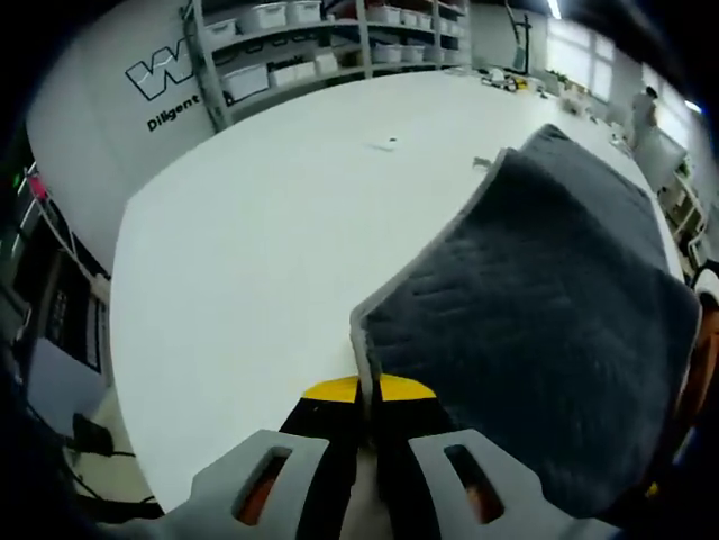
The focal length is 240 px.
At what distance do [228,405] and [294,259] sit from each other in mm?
137

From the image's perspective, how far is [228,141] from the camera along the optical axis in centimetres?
49.1

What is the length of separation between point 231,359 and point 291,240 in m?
0.124

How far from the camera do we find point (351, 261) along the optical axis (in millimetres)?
201

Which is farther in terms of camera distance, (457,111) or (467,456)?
(457,111)

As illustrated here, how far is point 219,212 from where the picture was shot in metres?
0.277

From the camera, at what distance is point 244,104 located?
1359 mm

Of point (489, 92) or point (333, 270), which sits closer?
point (333, 270)

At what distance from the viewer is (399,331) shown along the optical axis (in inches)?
5.51

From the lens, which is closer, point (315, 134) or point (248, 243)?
point (248, 243)

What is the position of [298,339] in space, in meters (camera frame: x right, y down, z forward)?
(-0.048, 0.050, 0.163)

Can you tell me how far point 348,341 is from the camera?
15.9 centimetres

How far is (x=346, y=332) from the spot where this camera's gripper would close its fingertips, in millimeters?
41

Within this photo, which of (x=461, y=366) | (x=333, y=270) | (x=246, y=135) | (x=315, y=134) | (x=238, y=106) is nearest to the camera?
(x=461, y=366)

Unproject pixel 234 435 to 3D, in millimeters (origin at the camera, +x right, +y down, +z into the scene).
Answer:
(-92, 117, 119)

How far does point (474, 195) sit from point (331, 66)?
8.011ft

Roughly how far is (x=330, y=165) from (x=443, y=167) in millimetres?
151

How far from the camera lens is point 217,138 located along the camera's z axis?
21.29 inches

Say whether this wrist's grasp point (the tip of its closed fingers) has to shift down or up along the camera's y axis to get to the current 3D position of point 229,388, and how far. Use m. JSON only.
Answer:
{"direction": "down", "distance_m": 0.038}

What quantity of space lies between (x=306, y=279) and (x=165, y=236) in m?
0.273

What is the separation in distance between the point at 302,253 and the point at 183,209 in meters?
0.277

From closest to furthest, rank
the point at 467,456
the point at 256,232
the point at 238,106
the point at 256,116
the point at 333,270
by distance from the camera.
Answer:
the point at 467,456 < the point at 333,270 < the point at 256,232 < the point at 256,116 < the point at 238,106

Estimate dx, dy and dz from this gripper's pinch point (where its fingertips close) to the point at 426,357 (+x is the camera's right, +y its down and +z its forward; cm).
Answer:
(3.8, 0.0, 0.4)

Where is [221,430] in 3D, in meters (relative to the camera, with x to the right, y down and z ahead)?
(-0.104, 0.116, 0.121)

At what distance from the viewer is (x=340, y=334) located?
0.162 metres

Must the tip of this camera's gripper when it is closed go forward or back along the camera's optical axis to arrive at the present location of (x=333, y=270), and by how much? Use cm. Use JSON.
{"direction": "forward", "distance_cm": 7.3}

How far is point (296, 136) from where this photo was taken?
0.404 m
